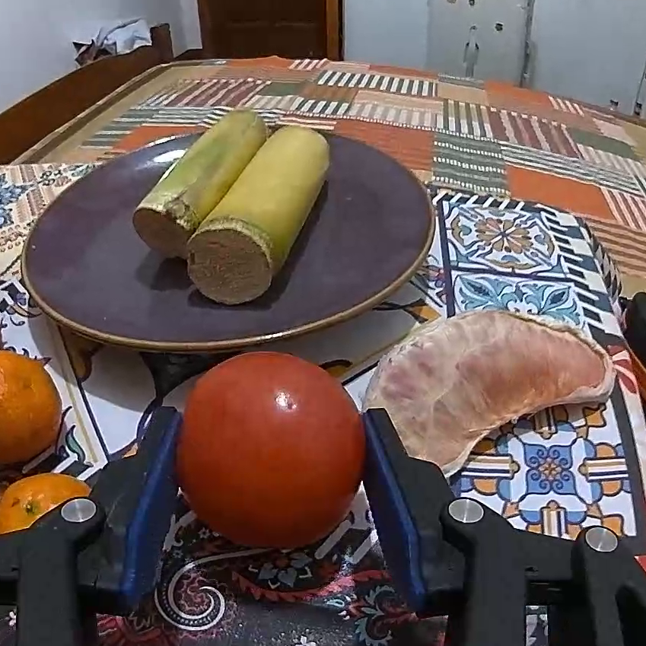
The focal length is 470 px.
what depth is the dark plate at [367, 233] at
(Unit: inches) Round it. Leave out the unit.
8
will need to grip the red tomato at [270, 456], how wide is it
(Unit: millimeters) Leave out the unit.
41
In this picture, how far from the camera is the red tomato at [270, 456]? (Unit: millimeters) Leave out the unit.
93
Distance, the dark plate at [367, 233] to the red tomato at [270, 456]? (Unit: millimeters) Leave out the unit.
137
